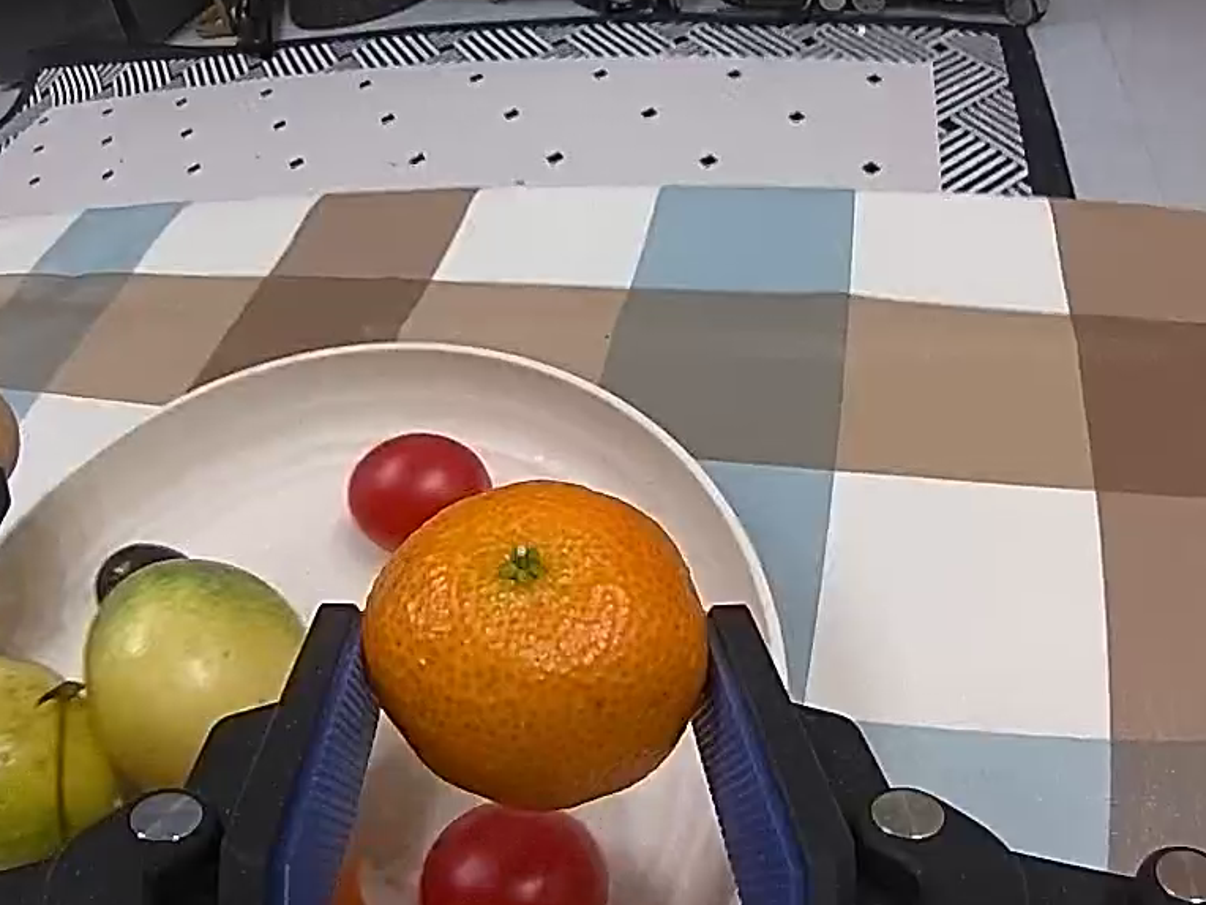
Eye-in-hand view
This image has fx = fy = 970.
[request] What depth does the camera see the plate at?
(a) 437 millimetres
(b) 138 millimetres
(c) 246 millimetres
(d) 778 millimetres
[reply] c
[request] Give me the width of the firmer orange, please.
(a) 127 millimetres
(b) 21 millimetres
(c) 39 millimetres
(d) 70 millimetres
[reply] c
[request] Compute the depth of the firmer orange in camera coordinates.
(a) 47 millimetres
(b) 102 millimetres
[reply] b
